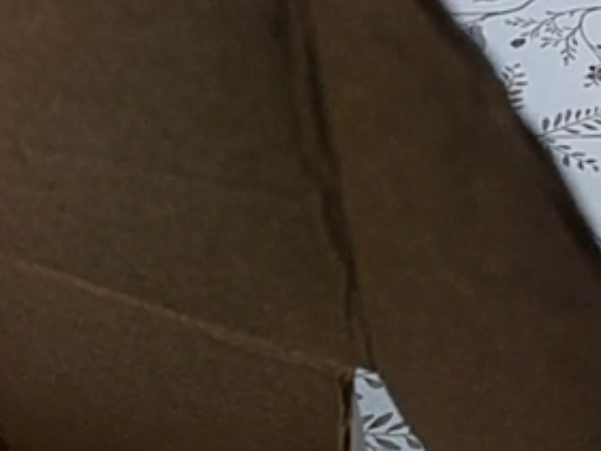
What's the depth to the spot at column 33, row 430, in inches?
6.0
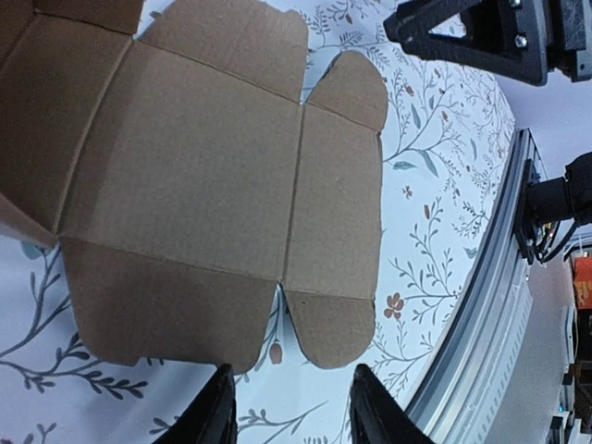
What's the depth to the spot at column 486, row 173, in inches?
12.1
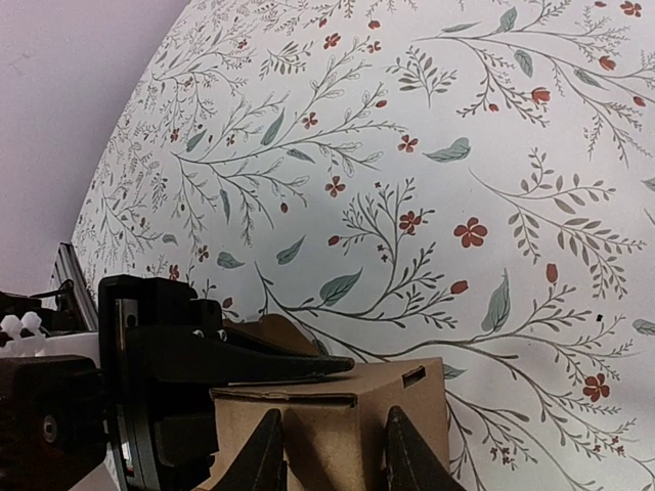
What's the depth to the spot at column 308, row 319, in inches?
8.5
